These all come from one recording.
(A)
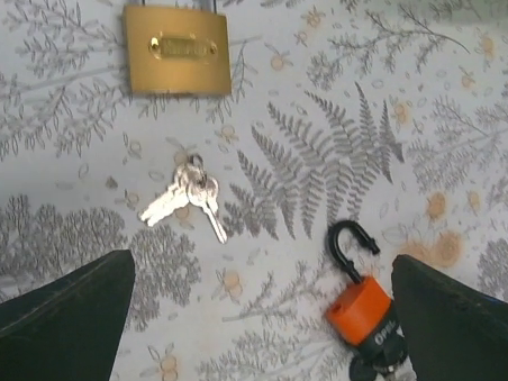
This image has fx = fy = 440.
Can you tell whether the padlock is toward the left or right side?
right
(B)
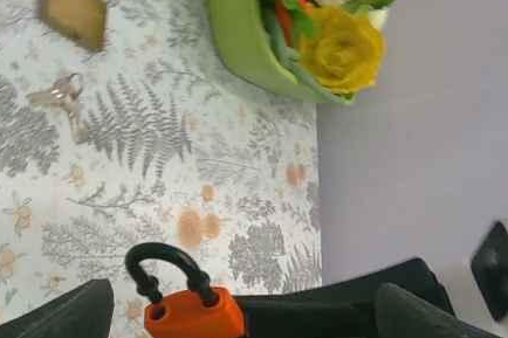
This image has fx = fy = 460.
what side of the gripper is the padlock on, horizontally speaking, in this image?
left
